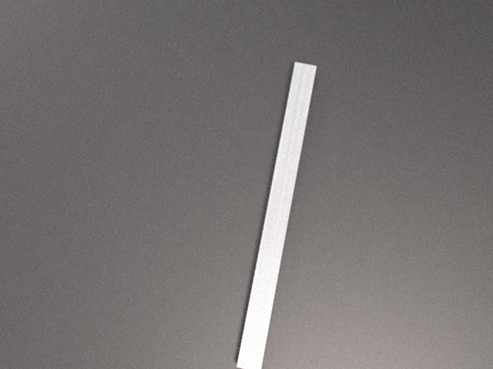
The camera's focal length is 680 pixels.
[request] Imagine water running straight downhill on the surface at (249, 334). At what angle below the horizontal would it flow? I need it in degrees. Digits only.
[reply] 0
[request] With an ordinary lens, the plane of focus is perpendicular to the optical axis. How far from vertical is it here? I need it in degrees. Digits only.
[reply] 81
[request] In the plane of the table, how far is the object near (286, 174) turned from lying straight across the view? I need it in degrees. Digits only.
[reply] 79
